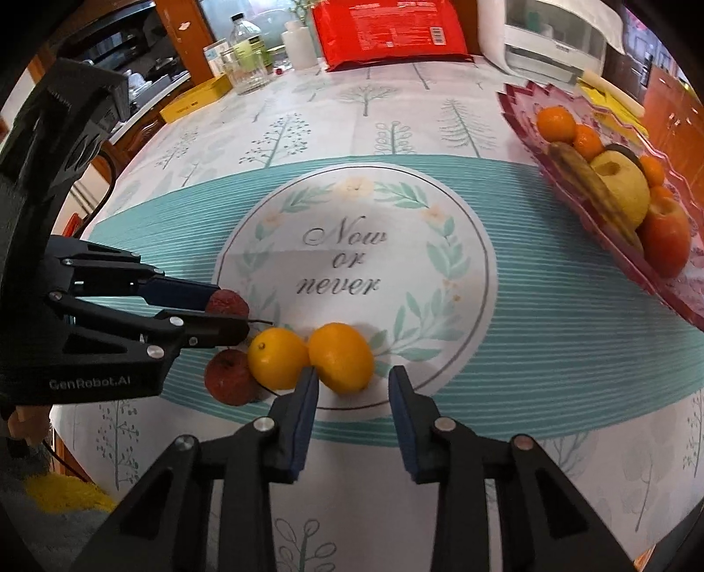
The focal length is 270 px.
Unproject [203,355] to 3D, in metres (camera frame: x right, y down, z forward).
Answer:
(-0.104, 0.037, 0.164)

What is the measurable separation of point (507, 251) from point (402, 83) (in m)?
0.323

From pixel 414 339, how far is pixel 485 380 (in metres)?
0.047

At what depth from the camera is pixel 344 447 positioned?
12.8cm

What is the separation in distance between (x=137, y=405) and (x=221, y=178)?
0.797ft

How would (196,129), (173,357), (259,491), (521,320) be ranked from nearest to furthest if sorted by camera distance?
1. (259,491)
2. (173,357)
3. (521,320)
4. (196,129)

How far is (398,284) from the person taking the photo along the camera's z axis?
6.38 inches

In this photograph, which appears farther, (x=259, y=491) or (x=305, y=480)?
(x=305, y=480)

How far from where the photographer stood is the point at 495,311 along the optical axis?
0.474ft

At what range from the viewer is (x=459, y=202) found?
0.597ft

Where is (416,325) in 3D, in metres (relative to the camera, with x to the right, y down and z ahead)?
(0.036, 0.013, 0.149)

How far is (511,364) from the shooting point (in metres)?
0.130

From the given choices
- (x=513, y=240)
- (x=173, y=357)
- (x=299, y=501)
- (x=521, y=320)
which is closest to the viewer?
(x=173, y=357)

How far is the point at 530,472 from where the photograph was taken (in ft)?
0.170

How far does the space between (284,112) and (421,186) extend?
0.255 m

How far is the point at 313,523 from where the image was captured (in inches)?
4.33

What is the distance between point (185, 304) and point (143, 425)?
113 millimetres

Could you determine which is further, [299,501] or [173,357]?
[299,501]

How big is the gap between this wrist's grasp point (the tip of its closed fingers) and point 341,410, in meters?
0.024

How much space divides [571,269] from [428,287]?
0.370 feet

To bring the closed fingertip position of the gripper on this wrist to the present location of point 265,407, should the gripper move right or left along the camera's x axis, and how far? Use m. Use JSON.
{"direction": "left", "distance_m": 0.052}

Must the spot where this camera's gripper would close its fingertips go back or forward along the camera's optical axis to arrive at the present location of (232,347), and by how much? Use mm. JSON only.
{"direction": "forward", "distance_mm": 31}

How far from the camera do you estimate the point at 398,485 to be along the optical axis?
11.4cm

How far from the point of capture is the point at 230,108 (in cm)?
36.7

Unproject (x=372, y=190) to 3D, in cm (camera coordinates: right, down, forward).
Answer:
(1.6, -8.9, 20.0)

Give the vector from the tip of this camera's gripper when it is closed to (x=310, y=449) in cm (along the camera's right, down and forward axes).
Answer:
(-2.4, 4.3, 0.0)

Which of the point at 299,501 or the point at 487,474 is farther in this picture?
the point at 299,501
